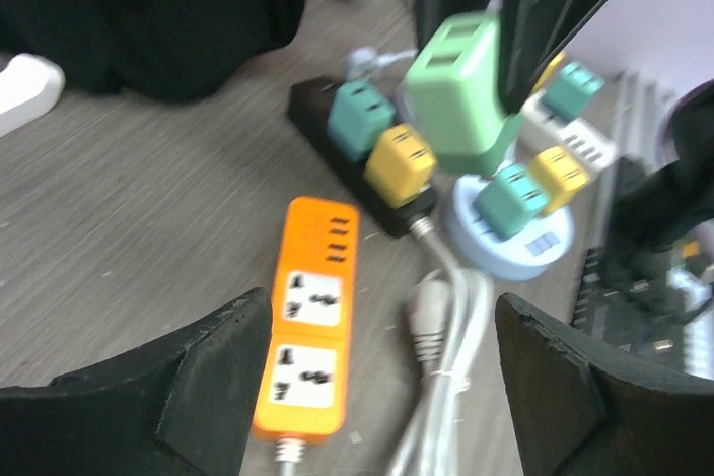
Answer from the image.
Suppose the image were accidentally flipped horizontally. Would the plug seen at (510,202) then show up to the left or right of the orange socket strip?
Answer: left
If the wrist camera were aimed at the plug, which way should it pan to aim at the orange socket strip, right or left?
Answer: left
